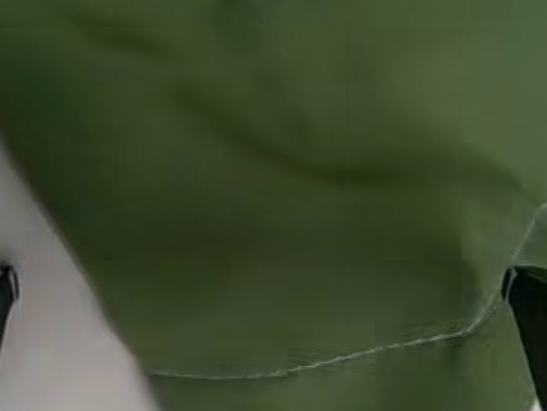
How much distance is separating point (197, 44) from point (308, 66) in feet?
0.063

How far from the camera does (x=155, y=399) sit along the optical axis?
11.7 centimetres

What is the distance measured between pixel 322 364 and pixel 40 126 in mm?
62

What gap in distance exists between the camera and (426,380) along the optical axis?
0.132 meters

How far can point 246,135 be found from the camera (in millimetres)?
104

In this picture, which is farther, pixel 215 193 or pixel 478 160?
pixel 478 160

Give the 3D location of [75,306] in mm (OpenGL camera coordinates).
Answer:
(-29, -15, -103)

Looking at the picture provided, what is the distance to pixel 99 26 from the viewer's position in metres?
0.088

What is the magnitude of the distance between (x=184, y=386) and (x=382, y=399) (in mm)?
39

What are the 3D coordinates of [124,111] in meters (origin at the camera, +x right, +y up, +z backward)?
(-0.020, 0.012, -0.093)

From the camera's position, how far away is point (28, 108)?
0.295 ft

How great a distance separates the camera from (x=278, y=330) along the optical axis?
0.116 m

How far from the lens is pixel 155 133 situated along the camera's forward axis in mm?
97

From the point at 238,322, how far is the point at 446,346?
41 mm

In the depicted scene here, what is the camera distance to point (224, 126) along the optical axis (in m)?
0.102

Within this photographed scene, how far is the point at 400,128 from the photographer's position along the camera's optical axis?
0.396ft

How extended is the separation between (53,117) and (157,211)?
20mm

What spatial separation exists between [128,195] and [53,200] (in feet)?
0.036

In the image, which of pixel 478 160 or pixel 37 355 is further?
pixel 478 160

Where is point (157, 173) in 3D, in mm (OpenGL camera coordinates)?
(-16, 4, -99)
